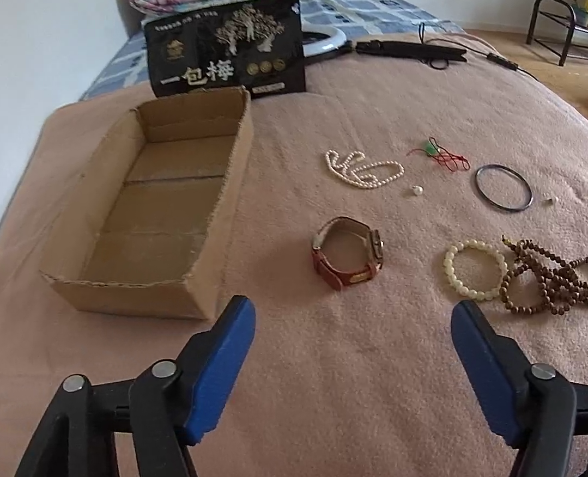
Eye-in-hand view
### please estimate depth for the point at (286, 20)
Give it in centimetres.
Maybe 40.4 centimetres.

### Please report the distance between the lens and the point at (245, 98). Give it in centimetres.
Estimated at 36.4 centimetres.

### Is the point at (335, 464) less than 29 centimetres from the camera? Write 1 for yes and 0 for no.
1

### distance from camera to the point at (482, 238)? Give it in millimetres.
I'd say 273 millimetres.

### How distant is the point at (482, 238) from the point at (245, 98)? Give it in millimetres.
~296 millimetres

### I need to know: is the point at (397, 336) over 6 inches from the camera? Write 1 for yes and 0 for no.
1

